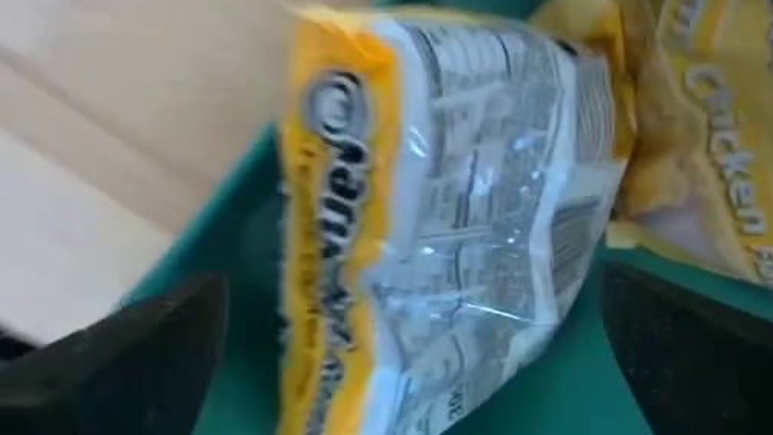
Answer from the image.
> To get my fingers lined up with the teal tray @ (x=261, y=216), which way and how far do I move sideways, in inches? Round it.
My estimate is 2 in left.
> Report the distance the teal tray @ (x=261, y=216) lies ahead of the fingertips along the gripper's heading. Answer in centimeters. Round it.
Approximately 7 cm.
